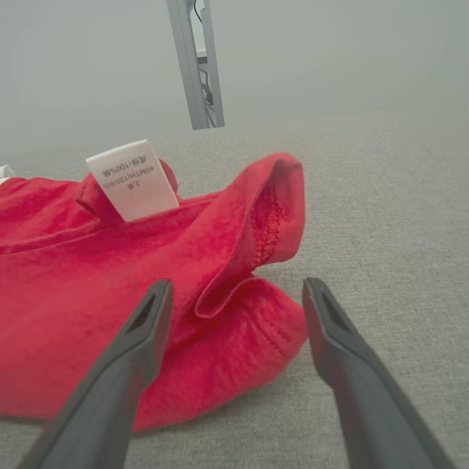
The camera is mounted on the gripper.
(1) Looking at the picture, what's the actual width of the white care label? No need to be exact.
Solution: 24 millimeters
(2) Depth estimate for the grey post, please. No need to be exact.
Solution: 617 millimeters
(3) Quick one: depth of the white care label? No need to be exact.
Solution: 123 millimeters
